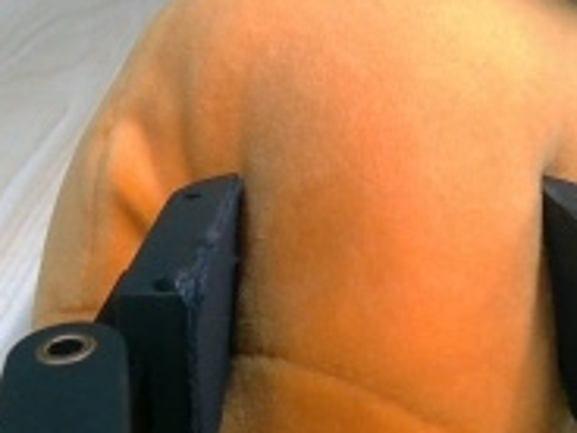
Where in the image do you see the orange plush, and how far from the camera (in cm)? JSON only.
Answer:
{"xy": [396, 202], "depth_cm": 8.4}

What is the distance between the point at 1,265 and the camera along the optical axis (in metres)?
0.19

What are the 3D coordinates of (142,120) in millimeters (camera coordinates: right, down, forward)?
(-22, -14, 103)

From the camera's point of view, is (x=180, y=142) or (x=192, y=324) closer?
(x=192, y=324)

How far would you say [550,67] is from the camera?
93 millimetres

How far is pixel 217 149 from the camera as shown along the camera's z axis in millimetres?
97

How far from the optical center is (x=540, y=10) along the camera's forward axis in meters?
0.11

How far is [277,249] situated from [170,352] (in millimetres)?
25

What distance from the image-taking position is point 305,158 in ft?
0.29

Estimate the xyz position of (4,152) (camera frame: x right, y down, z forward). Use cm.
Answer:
(-8.8, -2.0, 21.5)

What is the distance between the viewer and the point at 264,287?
90mm

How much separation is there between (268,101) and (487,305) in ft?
0.13

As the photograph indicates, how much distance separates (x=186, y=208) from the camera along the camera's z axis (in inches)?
3.41

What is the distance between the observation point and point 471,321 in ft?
0.27

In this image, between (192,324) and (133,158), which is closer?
(192,324)

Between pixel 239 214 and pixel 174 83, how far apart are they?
0.077 ft

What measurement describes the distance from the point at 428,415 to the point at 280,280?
0.081 feet
